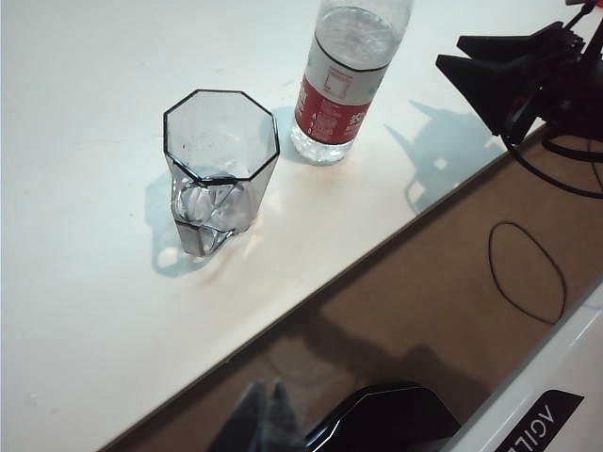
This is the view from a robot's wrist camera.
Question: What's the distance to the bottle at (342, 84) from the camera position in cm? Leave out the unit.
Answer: 33.1

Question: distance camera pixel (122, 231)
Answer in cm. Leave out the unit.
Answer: 35.8

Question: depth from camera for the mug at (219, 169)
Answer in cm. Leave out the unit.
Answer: 39.9

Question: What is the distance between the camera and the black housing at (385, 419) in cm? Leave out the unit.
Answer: 81.1

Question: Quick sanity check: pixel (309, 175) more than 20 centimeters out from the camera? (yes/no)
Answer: Yes.

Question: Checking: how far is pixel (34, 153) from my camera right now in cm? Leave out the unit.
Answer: 37.2

